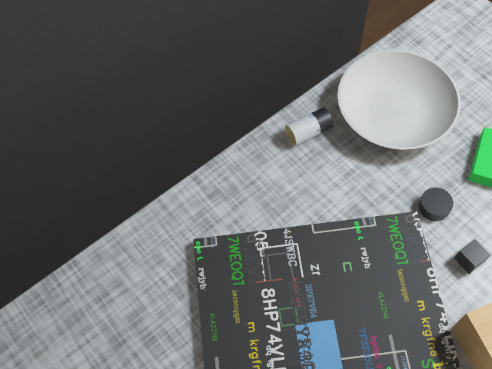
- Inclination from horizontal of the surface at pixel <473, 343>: 90°
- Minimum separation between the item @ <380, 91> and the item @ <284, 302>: 6.9 cm
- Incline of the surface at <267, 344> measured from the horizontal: 0°
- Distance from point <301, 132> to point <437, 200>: 16.5 cm
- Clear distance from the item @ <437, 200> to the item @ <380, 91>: 4.5 cm
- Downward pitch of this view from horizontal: 62°
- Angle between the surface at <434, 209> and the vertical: 89°
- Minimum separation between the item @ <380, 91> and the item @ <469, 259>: 11.3 cm
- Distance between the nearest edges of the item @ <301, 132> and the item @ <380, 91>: 1.3 cm
